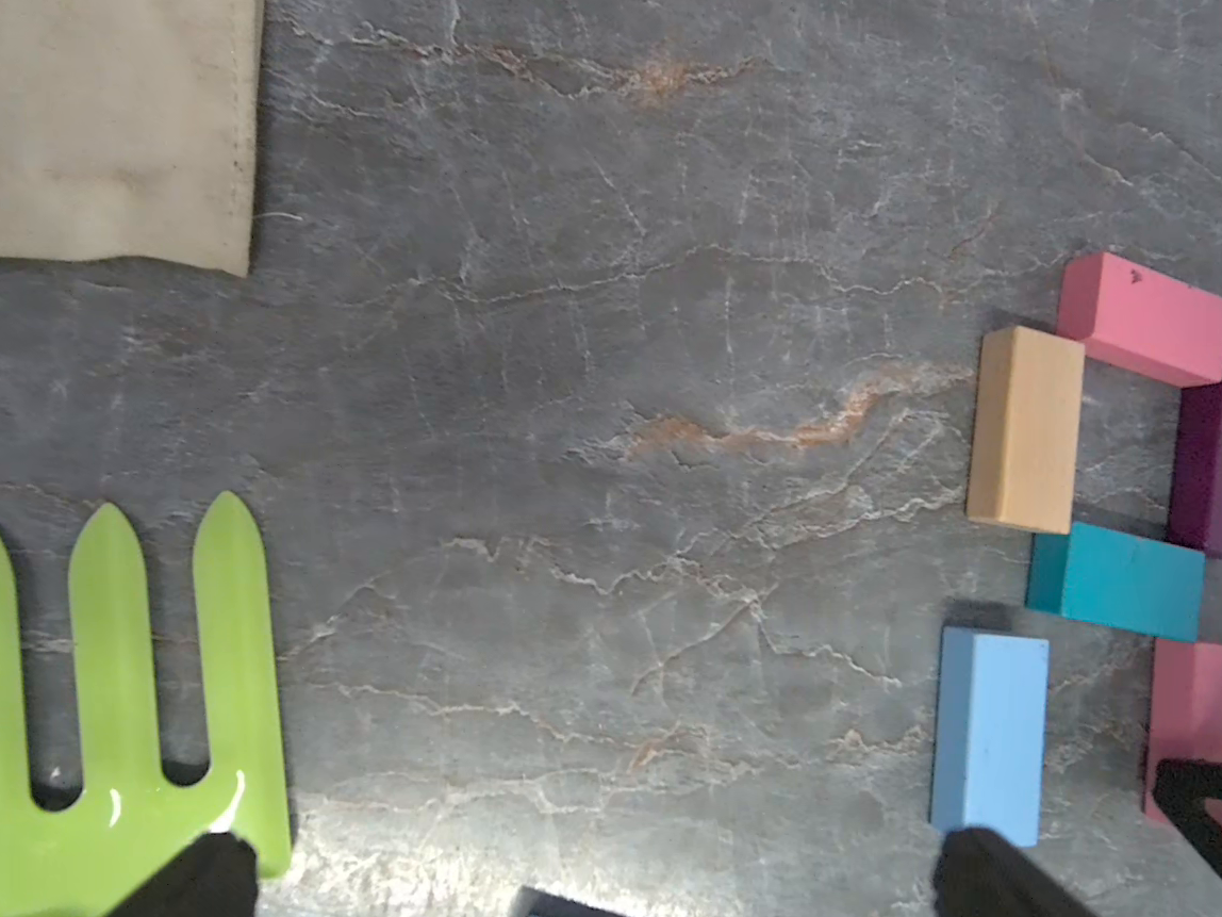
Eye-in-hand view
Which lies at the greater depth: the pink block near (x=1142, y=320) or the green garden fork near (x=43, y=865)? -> the pink block
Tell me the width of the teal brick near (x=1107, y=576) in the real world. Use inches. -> roughly 1.2 in
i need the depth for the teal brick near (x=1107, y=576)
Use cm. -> roughly 23.6 cm
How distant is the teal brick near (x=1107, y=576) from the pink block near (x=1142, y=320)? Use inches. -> roughly 3.2 in
